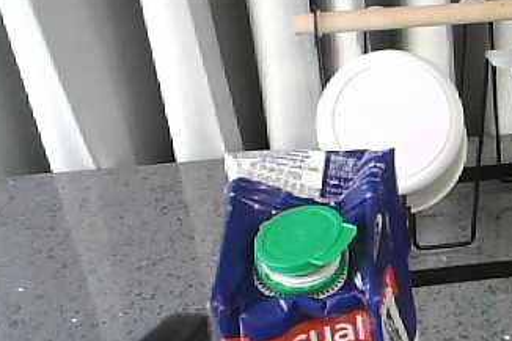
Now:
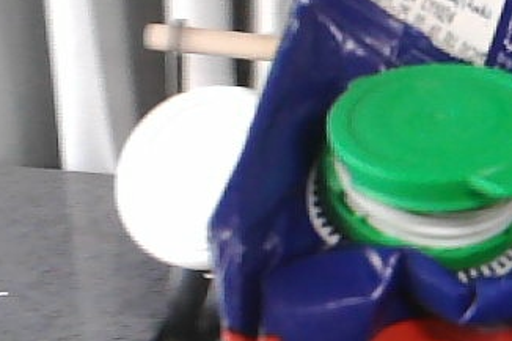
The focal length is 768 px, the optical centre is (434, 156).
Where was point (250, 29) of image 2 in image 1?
[331, 12]
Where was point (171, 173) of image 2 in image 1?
[355, 126]
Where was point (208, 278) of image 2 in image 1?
hidden
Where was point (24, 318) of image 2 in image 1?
[208, 284]
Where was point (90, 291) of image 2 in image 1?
hidden
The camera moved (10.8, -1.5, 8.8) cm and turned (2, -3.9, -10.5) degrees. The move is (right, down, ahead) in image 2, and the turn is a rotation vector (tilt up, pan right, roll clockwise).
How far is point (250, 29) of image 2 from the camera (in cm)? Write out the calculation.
In image 1: (331, 12)
Lens distortion: small
Without the rotation = (331, 12) rotated by (-2, 3.9, 10.5) degrees = (409, 29)
Parallax in x = 409 - 250 = 159 px
Pixels from centre = 409 - 434 = -25 px
Depth = (focal length * move right - pixels from centre * move ahead) / parallax = (768 * 10.8 - (-25) * 8.8) / 159 = (8294.4 - (-220)) / 159 = 8514.4 / 159 = 53.5 cm
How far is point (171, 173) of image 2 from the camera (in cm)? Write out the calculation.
In image 1: (355, 126)
Lens distortion: small
Without the rotation = (355, 126) rotated by (-2, 3.9, 10.5) degrees = (412, 144)
Parallax in x = 412 - 171 = 241 px
Pixels from centre = 412 - 434 = -22 px
Depth = (focal length * move right - pixels from centre * move ahead) / parallax = (768 * 10.8 - (-22) * 8.8) / 241 = (8294.4 - (-193.6)) / 241 = 8488 / 241 = 35.2 cm
